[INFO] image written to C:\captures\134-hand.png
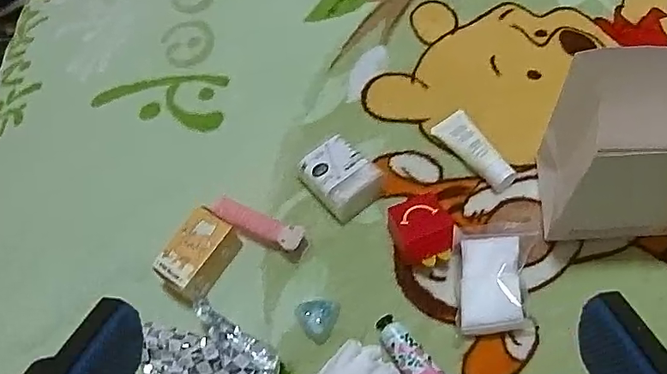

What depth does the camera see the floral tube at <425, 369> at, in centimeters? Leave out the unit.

43.7

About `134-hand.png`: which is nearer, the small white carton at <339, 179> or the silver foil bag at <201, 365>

silver foil bag

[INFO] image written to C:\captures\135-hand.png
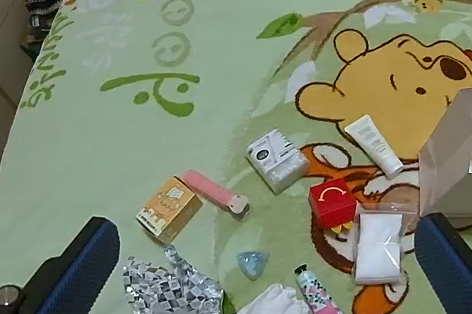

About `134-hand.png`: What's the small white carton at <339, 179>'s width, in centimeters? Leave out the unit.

8.1

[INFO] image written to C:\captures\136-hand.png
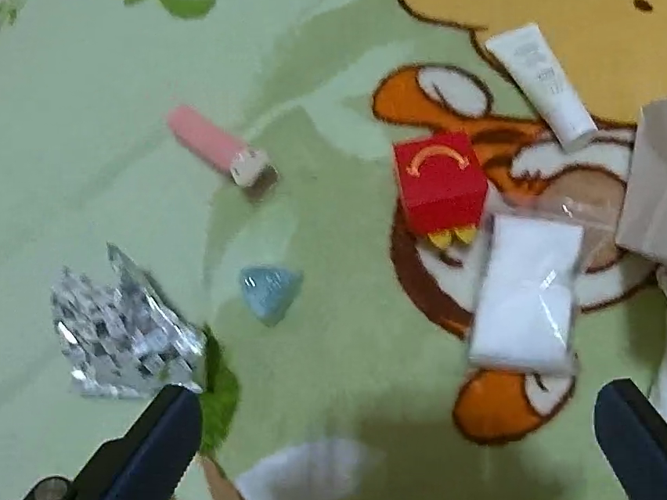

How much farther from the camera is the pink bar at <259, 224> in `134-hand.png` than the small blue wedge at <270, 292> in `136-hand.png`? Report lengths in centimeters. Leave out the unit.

21.9

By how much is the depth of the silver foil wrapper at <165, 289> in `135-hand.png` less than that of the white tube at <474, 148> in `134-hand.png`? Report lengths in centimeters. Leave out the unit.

16.9

